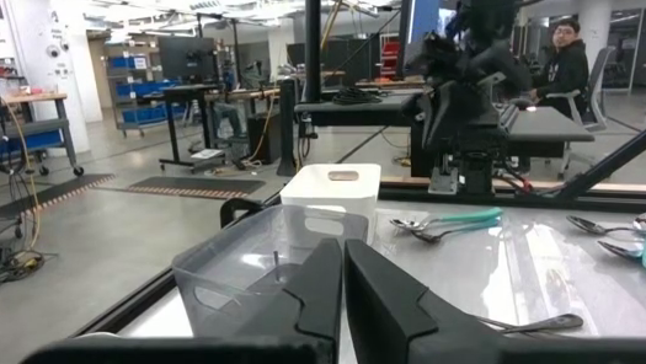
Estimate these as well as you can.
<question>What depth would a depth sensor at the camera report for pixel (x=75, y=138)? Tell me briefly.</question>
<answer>Around 5.22 m.</answer>
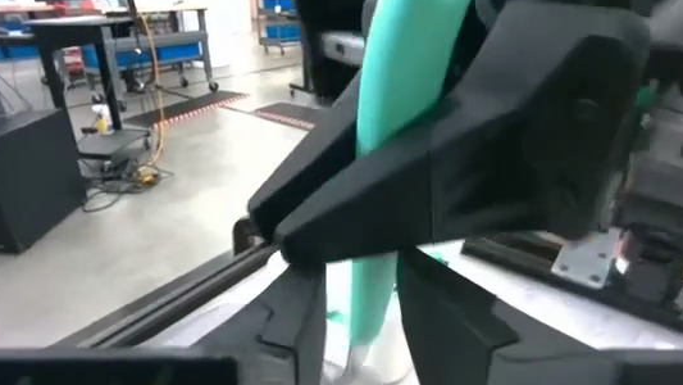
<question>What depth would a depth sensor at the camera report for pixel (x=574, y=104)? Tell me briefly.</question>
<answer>Around 0.09 m.</answer>
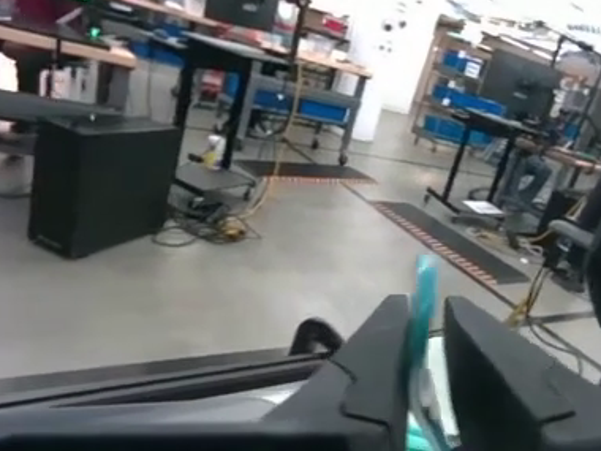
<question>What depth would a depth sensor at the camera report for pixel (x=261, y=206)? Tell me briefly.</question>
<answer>Around 3.64 m.</answer>
